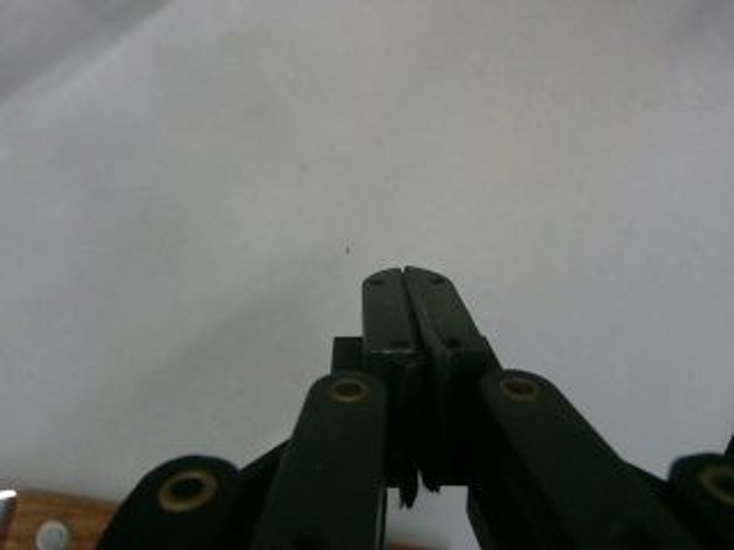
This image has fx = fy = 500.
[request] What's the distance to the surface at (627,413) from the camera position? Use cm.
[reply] 14.0
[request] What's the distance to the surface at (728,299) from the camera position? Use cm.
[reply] 15.6
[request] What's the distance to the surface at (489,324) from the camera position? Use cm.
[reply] 14.0
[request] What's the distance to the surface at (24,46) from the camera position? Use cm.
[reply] 14.0
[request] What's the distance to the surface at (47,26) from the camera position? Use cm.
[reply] 14.3
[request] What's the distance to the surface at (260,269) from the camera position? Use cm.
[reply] 13.3
